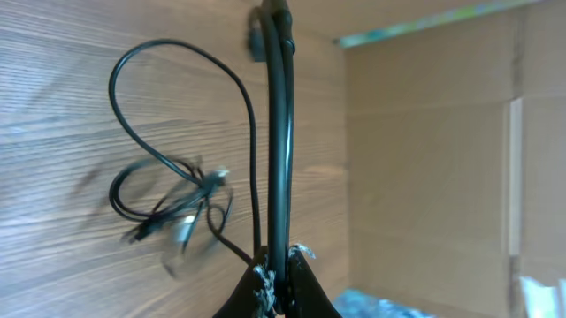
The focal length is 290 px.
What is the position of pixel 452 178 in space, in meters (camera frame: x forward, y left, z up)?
(0.774, -0.457, -0.052)

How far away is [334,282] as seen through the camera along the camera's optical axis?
0.904m

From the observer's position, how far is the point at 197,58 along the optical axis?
0.511 meters

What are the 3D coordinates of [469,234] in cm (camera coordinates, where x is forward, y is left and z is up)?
(76.0, -49.5, -20.0)

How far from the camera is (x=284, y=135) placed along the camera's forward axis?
0.289ft

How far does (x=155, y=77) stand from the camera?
0.450m

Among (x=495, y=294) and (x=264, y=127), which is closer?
(x=264, y=127)

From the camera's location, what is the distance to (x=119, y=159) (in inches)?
16.19

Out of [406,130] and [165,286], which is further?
[406,130]

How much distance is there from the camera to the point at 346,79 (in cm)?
94.6

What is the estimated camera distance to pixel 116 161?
1.338ft

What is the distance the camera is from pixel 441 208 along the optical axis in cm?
79.7

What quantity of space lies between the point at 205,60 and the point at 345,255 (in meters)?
0.748

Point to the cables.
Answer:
(168, 205)

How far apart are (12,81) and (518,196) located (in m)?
0.966

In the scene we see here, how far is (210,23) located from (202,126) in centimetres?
19.4

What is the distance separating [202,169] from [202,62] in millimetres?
194

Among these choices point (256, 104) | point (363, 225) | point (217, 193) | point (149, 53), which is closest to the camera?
point (149, 53)
